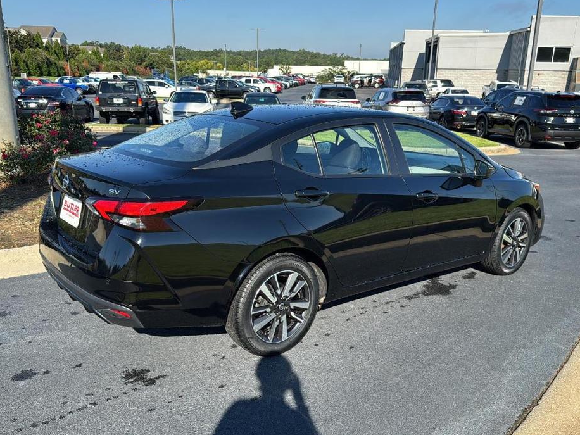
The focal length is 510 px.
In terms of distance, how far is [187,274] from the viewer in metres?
3.13

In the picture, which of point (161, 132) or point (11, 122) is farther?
point (11, 122)

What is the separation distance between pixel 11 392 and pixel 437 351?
2.83 m

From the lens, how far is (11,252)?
5408 mm

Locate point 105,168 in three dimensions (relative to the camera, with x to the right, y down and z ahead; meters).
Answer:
(-1.23, -0.33, 3.42)

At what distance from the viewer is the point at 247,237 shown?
10.7 ft

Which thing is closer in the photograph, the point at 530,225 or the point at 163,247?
the point at 163,247

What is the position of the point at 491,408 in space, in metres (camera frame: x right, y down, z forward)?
(1.21, 1.15, 3.09)

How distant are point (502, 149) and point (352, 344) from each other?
13299 mm

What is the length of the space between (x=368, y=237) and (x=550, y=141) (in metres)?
15.6

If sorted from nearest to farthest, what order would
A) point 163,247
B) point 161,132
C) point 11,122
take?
point 163,247, point 161,132, point 11,122

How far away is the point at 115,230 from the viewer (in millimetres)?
3042

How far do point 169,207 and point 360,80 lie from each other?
73.0 m

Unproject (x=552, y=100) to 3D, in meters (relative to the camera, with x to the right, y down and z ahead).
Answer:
(7.96, -3.53, 15.57)

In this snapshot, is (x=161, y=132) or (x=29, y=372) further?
(x=161, y=132)

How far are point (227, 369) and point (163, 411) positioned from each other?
22.5 inches

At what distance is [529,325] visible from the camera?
4.23 metres

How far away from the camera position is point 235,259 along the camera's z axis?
128 inches

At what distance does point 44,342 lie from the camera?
3679 mm

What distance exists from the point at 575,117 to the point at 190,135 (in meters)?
14.9

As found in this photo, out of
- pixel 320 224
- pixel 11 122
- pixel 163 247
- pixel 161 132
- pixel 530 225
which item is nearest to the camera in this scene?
pixel 163 247

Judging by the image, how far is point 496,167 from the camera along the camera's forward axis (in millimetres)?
5108

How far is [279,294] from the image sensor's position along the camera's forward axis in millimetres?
3567
